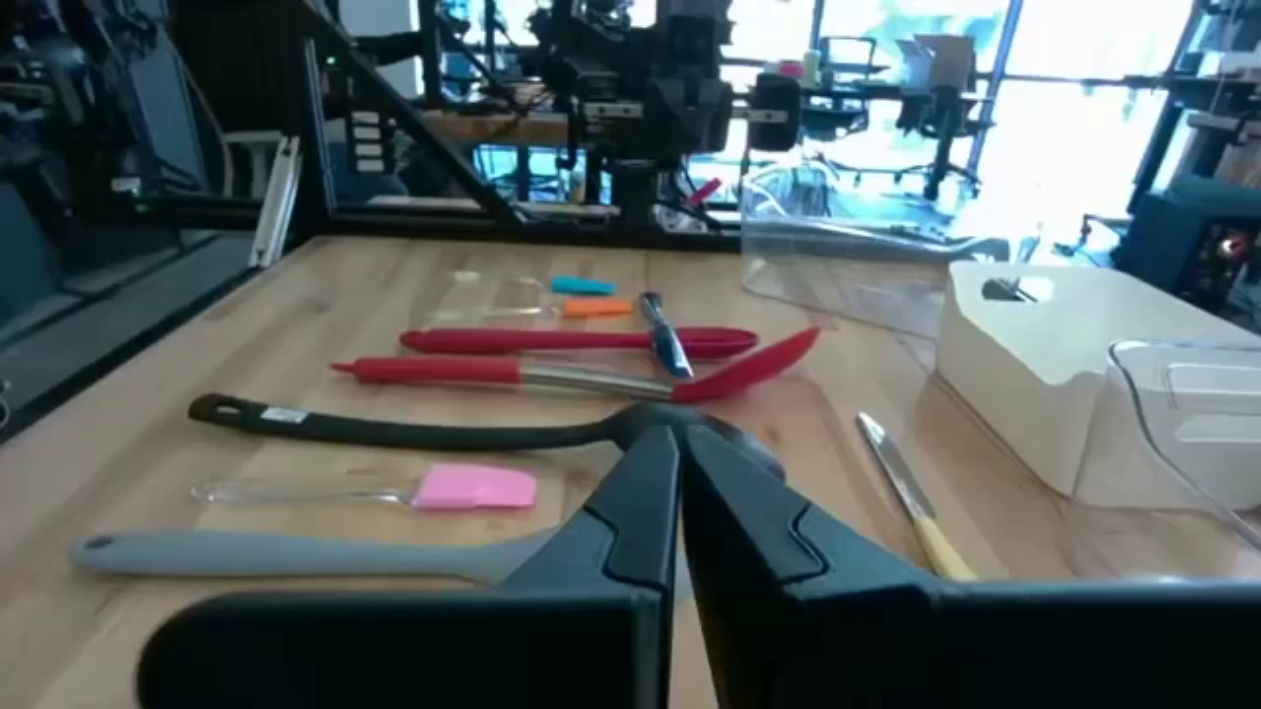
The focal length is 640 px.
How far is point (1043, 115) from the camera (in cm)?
451.6
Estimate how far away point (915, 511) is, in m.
0.342
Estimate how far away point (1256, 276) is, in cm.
301.3
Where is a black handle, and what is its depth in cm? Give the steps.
Location: (265, 420)
Edge pixels: (189, 412), (592, 441)
Apparent span = √((592 − 189)² + (441 − 412)²) = 404 px
True span ≈ 24.2 cm
Distance from the camera = focal length × true span / apparent span = 640 × 24.2 / 404 = 38.3 cm
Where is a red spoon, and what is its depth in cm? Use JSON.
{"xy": [383, 371], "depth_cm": 43.1}
